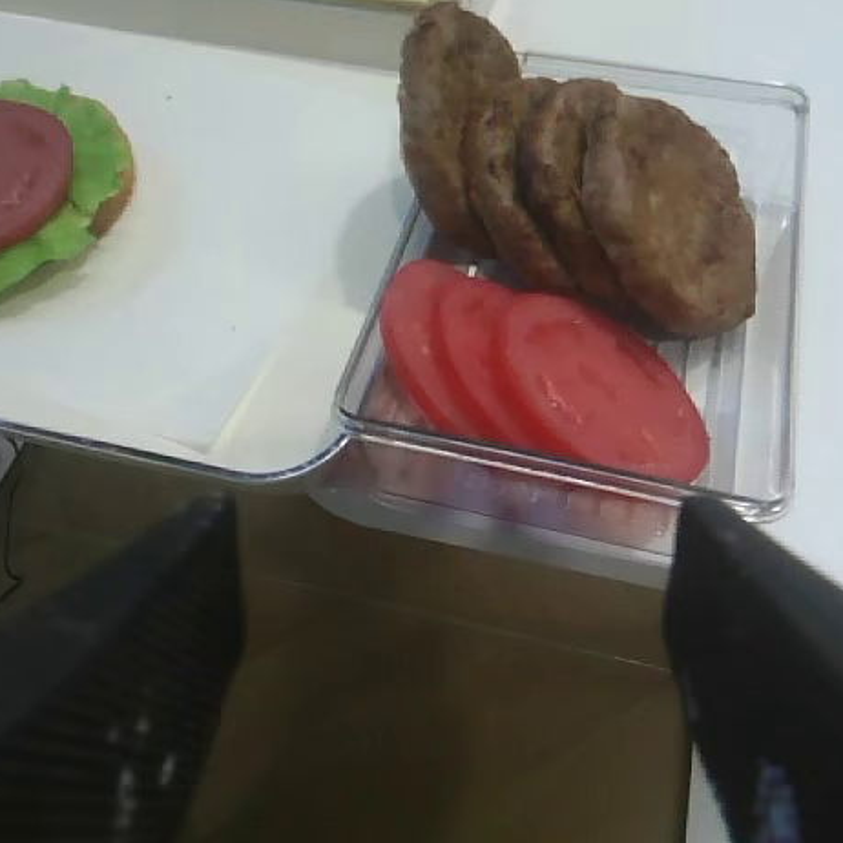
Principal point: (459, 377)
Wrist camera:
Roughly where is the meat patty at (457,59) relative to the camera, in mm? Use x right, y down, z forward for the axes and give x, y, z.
[-1, -113, 316]
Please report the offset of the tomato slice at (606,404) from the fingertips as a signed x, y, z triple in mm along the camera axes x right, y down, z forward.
[46, -17, 152]
